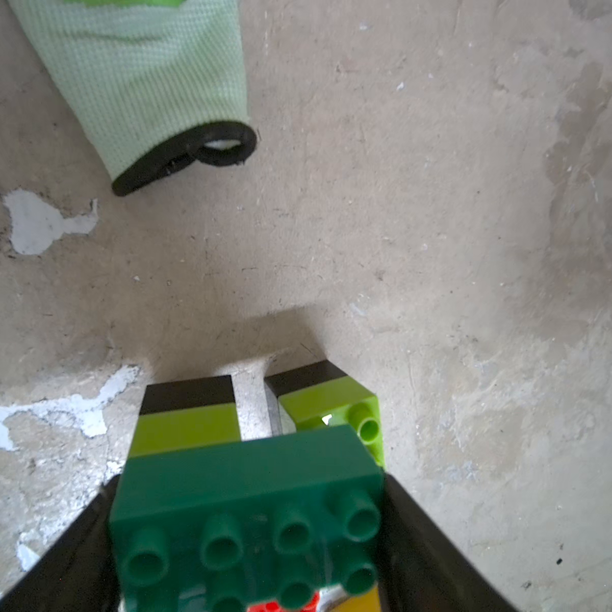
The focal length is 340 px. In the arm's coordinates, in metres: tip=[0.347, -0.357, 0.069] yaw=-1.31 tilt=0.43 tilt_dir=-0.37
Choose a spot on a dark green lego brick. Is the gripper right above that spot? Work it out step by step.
Dark green lego brick: pixel (241, 524)
Going straight down, the gripper lands at: (256, 494)
Offset right in the image: about -0.008 m
Offset up in the image: about 0.005 m (measured in the arm's xy plane; from this camera angle, the point appears below the landing spot)
Image right, in the arm's axes = (cos(yaw), sin(yaw)) = (cos(-1.31), sin(-1.31)) = (0.258, -0.966)
Image up, in the arm's axes = (-sin(yaw), cos(yaw)) = (0.966, 0.258)
Move = offset right * image right + offset up * image up = -0.008 * (0.258, -0.966) + 0.005 * (0.966, 0.258) = (0.003, 0.009) m
Goal = tip + move = (0.347, -0.357) + (0.003, 0.009) = (0.350, -0.348) m
Distance to move = sqrt(0.003^2 + 0.009^2) = 0.009 m
Lined up (within 0.02 m)? 0.009 < 0.02, so yes
